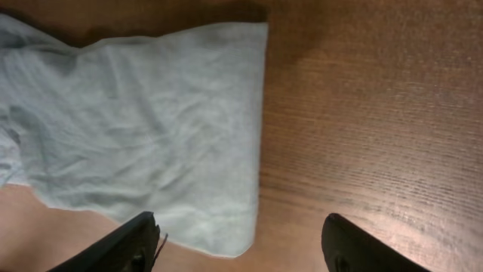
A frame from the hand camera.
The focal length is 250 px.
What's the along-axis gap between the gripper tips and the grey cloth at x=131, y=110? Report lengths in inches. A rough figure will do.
4in.
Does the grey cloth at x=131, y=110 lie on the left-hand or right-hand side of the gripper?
Left.
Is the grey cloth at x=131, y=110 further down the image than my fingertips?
No.
